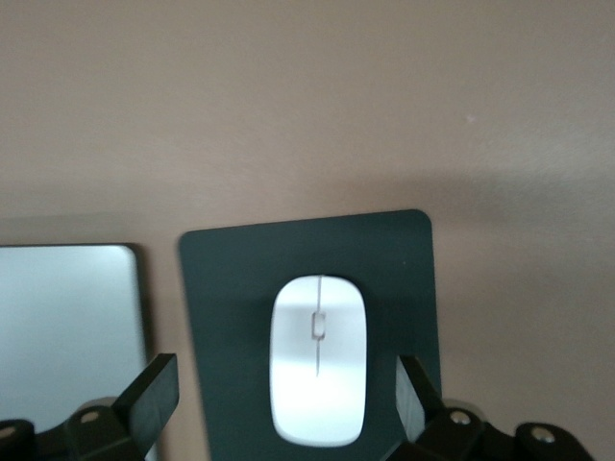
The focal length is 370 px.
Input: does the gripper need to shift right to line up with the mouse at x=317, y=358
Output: Yes
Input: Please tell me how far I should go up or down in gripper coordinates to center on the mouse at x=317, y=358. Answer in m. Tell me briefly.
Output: The gripper should go 0.021 meters down.
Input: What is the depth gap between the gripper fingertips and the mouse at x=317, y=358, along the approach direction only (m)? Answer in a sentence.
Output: Counting only the direction the gripper points, the mouse at x=317, y=358 is ahead of the jaw tips by 0.065 meters.
